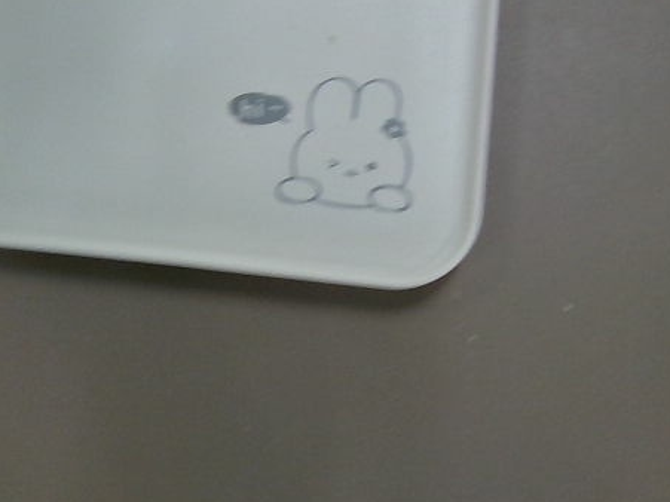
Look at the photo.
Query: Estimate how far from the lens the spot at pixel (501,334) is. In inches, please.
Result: around 11.5 inches
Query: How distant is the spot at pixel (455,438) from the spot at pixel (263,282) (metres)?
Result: around 0.103 metres
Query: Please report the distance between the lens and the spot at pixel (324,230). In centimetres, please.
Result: around 30.4 centimetres
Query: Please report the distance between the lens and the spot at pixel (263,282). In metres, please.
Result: around 0.301 metres
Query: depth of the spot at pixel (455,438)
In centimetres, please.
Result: around 28.3 centimetres
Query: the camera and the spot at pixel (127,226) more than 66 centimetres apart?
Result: no
